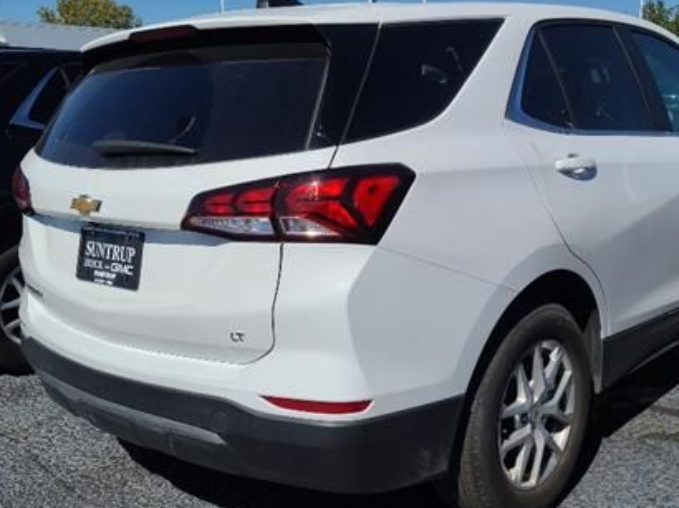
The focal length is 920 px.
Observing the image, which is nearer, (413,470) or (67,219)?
(413,470)

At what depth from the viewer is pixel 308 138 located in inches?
98.1

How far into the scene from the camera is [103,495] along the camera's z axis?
3485 mm

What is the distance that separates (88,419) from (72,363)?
0.20 meters

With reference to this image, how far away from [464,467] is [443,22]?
4.59 feet

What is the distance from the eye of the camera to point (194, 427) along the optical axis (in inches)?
104

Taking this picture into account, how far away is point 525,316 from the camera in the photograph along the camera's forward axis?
9.57 ft

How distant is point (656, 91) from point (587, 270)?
1.20 metres

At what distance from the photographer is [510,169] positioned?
2.86 metres

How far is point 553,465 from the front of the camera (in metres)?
3.17

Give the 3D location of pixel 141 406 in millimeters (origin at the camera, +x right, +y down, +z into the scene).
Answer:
(-592, 457, 2766)

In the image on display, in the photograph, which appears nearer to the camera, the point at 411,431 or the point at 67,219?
the point at 411,431

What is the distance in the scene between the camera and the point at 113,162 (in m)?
2.88

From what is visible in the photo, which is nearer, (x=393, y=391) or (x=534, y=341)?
(x=393, y=391)

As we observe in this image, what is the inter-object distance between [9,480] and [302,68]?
6.95 ft

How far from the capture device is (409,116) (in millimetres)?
2665

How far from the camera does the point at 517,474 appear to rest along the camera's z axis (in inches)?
119

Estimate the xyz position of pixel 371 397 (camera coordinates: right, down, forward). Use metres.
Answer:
(0.09, 0.39, 2.45)

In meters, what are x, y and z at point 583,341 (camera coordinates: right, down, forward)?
(0.88, 0.31, 3.26)

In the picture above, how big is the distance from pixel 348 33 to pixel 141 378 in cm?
118

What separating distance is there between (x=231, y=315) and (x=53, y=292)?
915 millimetres
